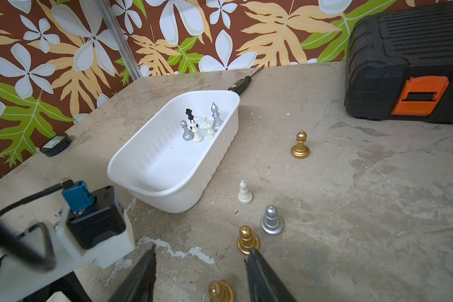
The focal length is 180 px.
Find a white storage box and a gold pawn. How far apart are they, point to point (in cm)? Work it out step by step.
White storage box: at (161, 170), depth ≈ 34.1 cm
Gold pawn: at (220, 296), depth ≈ 17.1 cm
Difference in the image plane ≈ 13.9 cm
Depth difference = 34.1 − 17.1 = 17.0 cm
Total distance = √(difference in the image plane² + depth difference²) = √(13.9² + 17.0²) = 22.0 cm
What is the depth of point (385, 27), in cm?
31.8
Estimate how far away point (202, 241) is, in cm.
22.9
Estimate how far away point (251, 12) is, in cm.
49.9
